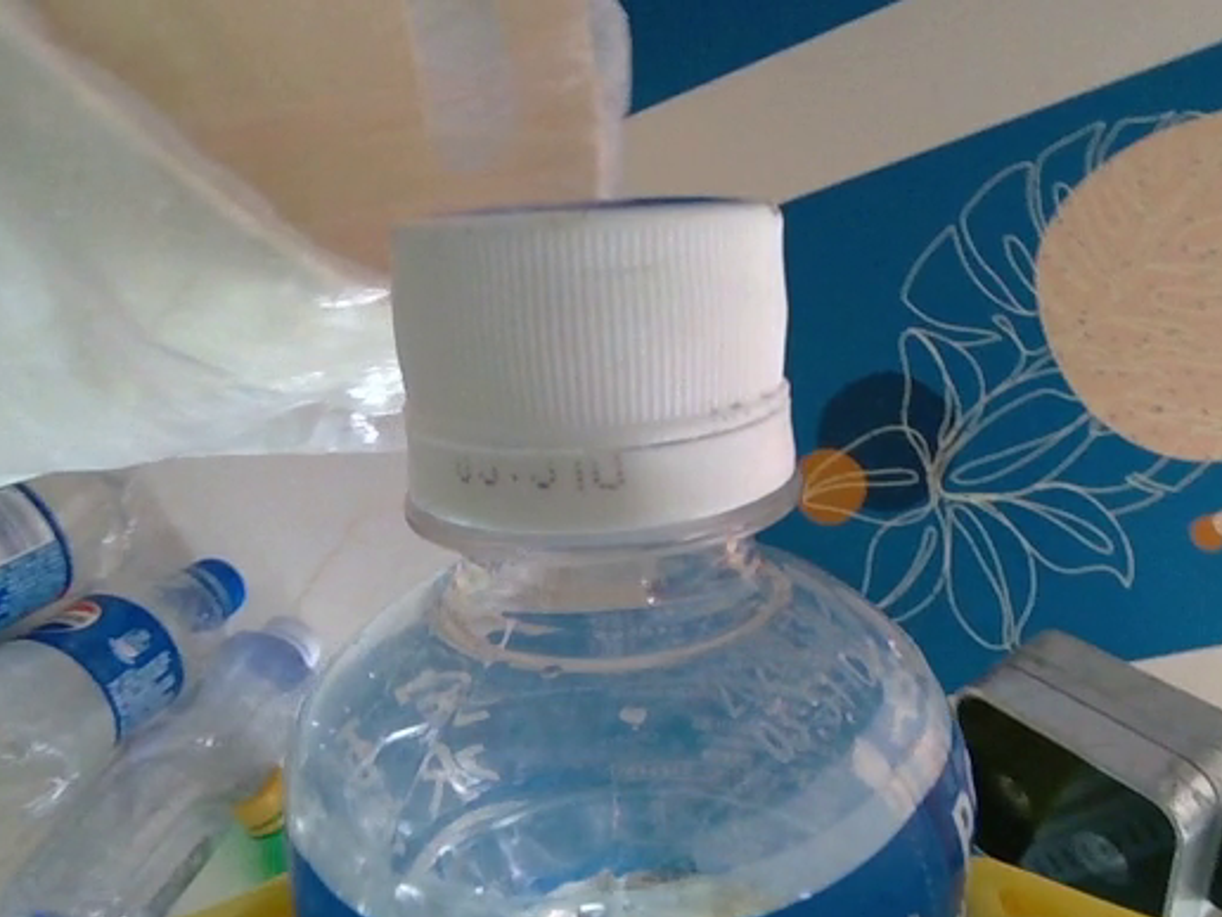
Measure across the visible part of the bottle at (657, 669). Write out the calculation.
Actual span: about 5.7 cm
Endpoints: (327, 669), (927, 669)
Span in the image = 927 - 327 = 600 px
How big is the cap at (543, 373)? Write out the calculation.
Actual span: about 3.1 cm
Endpoints: (408, 383), (781, 357)
Span in the image = sqrt((781 - 408)^2 + (383 - 357)^2) = 374 px
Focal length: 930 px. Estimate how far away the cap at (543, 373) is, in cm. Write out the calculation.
Distance from the camera = focal length * actual span / span in the image = 930 * 3.1 / 374 = 7.7 cm
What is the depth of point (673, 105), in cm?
75.4
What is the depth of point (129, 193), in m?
0.100
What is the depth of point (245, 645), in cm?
44.4
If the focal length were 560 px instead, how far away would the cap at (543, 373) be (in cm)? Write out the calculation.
Distance from the camera = focal length * actual span / span in the image = 560 * 3.1 / 374 = 4.6 cm
